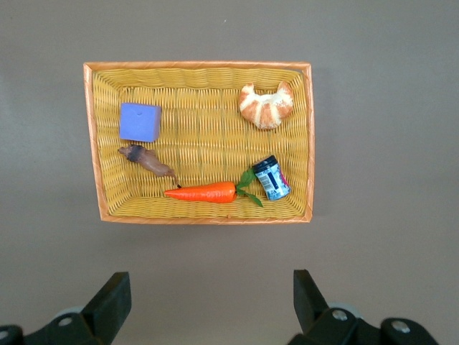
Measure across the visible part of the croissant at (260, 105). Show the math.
True span ≈ 9.5 cm
Edges: (239, 107), (292, 104)
Span in pixels = sqrt((292 - 239)^2 + (107 - 104)^2) = 53 px
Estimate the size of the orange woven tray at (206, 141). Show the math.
True span ≈ 39.3 cm
Edges: (90, 142), (313, 142)
Span in pixels = 313 - 90 = 223 px
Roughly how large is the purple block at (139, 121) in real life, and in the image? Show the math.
True span ≈ 6.6 cm
Edges: (121, 120), (159, 124)
Span in pixels = sqrt((159 - 121)^2 + (124 - 120)^2) = 38 px
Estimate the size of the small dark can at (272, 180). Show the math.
True span ≈ 8.0 cm
Edges: (262, 159), (281, 198)
Span in pixels = sqrt((281 - 262)^2 + (198 - 159)^2) = 43 px
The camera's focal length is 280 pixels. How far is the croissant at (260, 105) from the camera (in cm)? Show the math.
Distance from the camera = focal length * true span / span in pixels = 280 * 9.5 / 53 = 50.2 cm
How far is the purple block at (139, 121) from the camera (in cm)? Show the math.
Distance from the camera = focal length * true span / span in pixels = 280 * 6.6 / 38 = 48.6 cm
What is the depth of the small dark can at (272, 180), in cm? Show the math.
Distance from the camera = focal length * true span / span in pixels = 280 * 8.0 / 43 = 52.1 cm
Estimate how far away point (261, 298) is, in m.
0.597
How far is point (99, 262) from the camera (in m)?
0.590
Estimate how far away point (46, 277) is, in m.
0.594
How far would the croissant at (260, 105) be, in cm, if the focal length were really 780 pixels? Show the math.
Distance from the camera = focal length * true span / span in pixels = 780 * 9.5 / 53 = 139.8 cm
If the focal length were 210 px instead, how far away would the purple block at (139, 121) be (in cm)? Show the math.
Distance from the camera = focal length * true span / span in pixels = 210 * 6.6 / 38 = 36.5 cm
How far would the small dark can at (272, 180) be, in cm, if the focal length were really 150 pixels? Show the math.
Distance from the camera = focal length * true span / span in pixels = 150 * 8.0 / 43 = 27.9 cm
